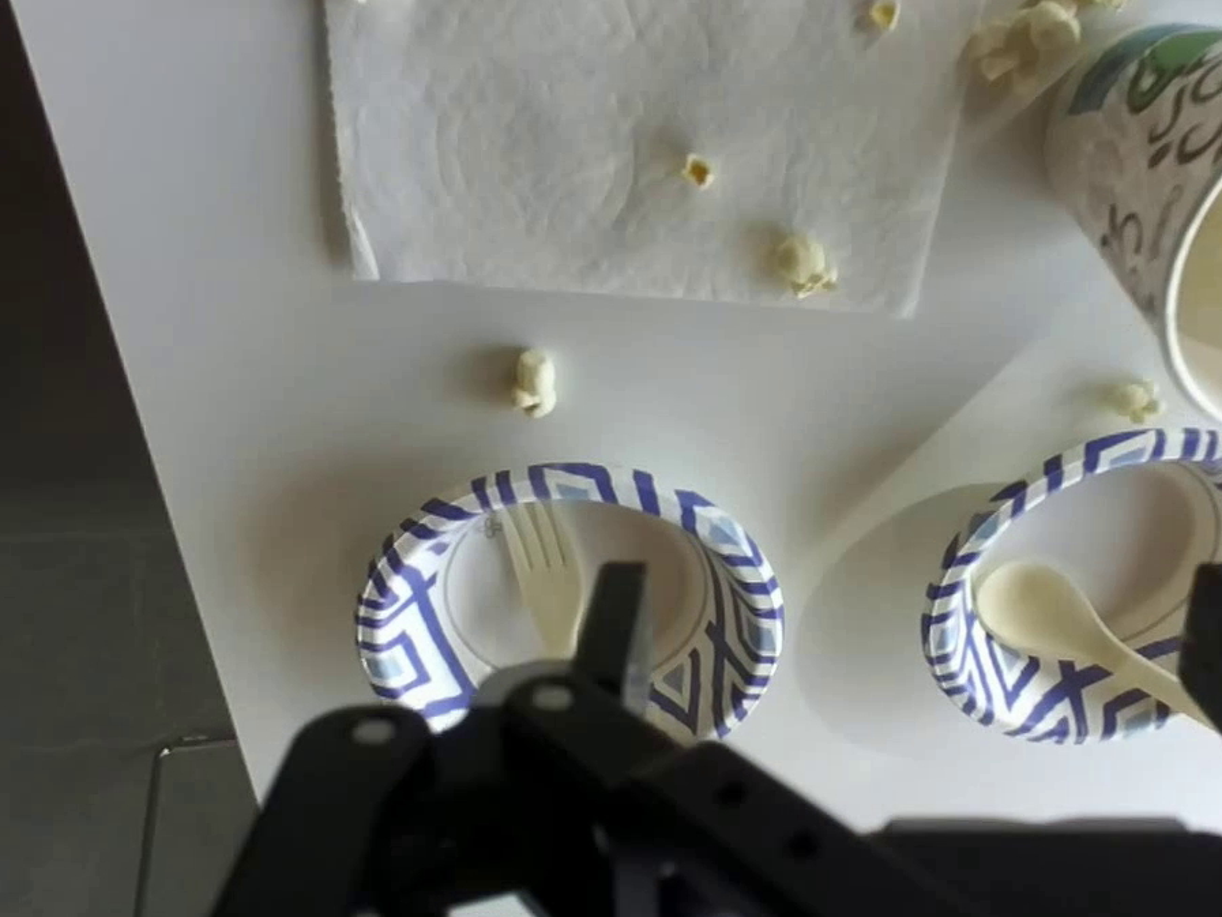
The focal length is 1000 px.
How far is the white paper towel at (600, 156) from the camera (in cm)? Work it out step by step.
Actual size ≈ 18.2 cm
Edge pixels: (339, 156), (948, 156)
Size in pixels = 948 - 339 = 609 px
Depth = focal length × actual size / size in pixels = 1000 × 18.2 / 609 = 29.9 cm
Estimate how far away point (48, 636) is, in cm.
122.6
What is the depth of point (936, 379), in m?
0.353
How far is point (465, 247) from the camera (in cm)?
31.0
